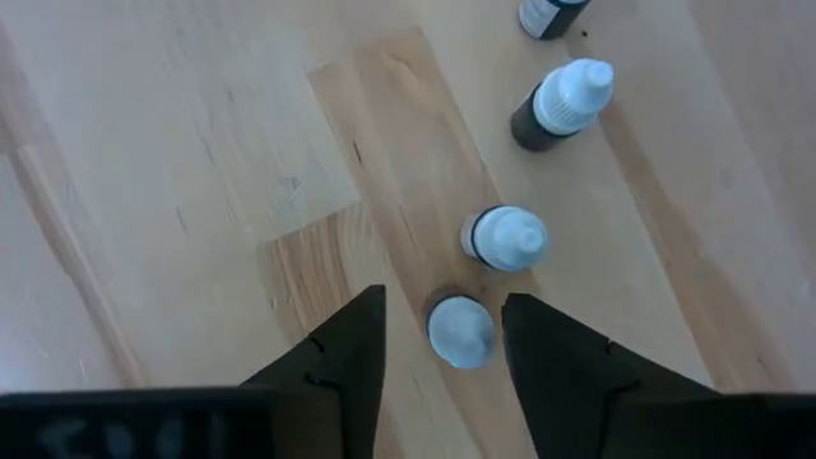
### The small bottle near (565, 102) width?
1.7 cm

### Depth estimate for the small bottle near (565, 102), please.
10.6 cm

